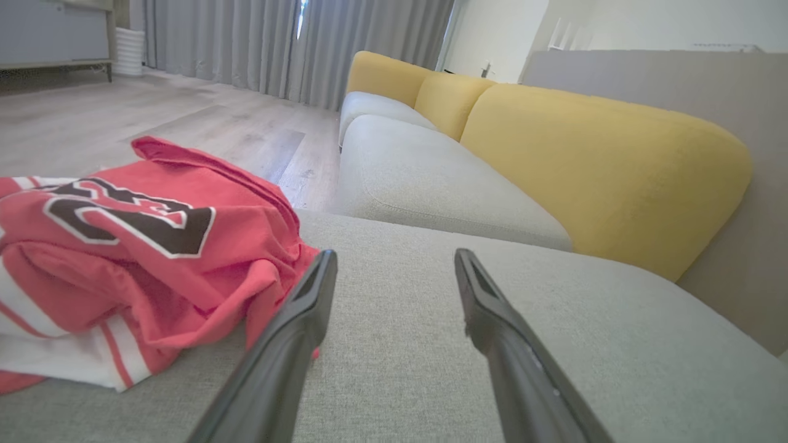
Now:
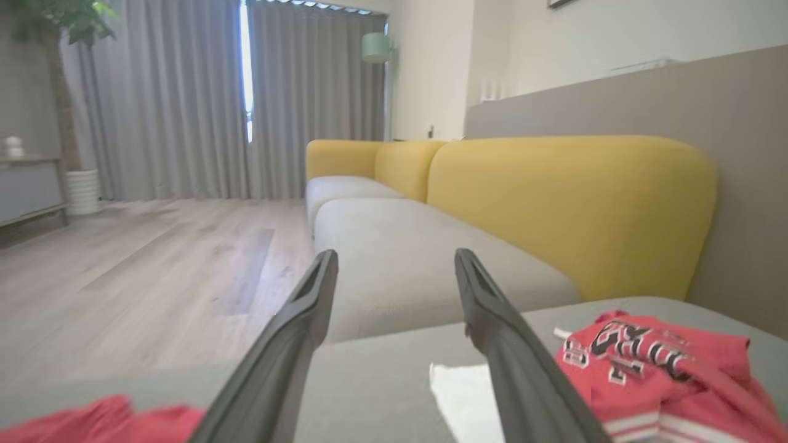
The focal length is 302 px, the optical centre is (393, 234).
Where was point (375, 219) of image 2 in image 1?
[404, 138]
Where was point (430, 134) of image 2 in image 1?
[484, 72]
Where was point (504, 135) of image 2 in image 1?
[559, 89]
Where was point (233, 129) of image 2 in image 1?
[283, 20]
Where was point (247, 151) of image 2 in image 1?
[292, 48]
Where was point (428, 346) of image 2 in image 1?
[421, 231]
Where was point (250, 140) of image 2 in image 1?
[298, 37]
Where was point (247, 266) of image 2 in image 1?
[273, 159]
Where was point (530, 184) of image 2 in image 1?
[565, 139]
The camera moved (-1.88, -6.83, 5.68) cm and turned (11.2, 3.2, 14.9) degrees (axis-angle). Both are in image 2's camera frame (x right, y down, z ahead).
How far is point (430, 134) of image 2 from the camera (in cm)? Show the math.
Match in image 1: (484, 72)
Lens distortion: small
Corrected for the turn = (484, 72) rotated by (-11.2, -3.2, -14.9) degrees = (426, 129)
Disparity in y = 129 - 134 = -5 px, too small to triangulate
Estimated depth: about 231.6 cm
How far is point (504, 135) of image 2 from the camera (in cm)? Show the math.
Match in image 1: (559, 89)
Lens distortion: small
Corrected for the turn = (559, 89) rotated by (-11.2, -3.2, -14.9) degrees = (495, 127)
Disparity in x = 495 - 504 = -9 px, too small to triangulate
Estimated depth: about 149.9 cm
